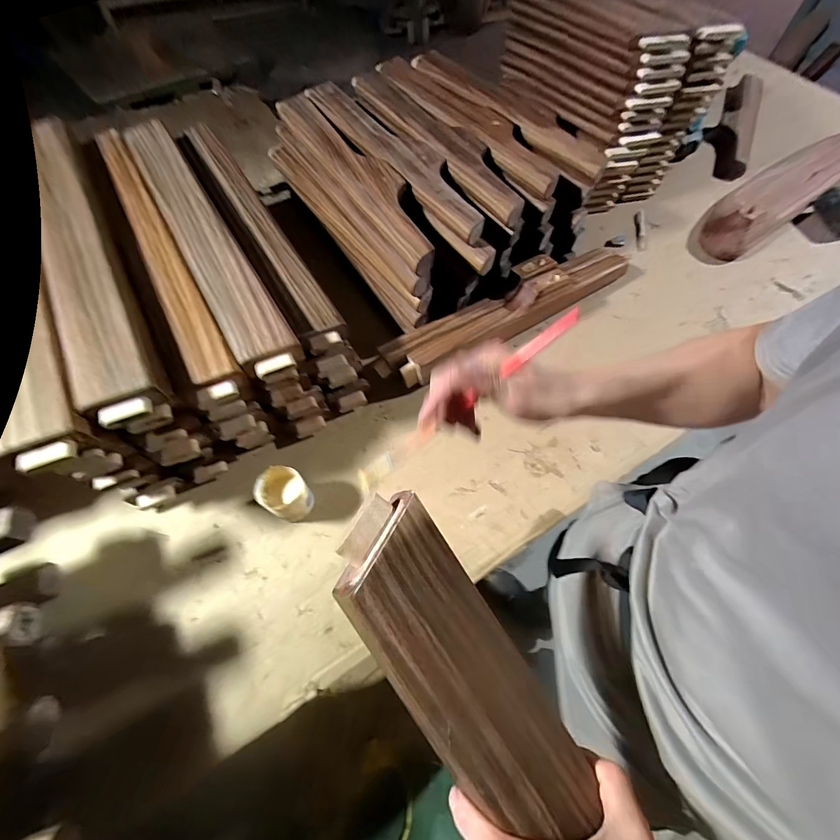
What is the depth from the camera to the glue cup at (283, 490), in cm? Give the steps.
Edges: (252, 493), (313, 494)
True size across the line of sight ≈ 8.9 cm
Size in pixels = √((313 - 252)² + (494 - 493)²) = 61 px
Focal length ≈ 390 px
Distance from the camera = focal length · true size / size in pixels = 390 · 8.9 / 61 = 56.9 cm
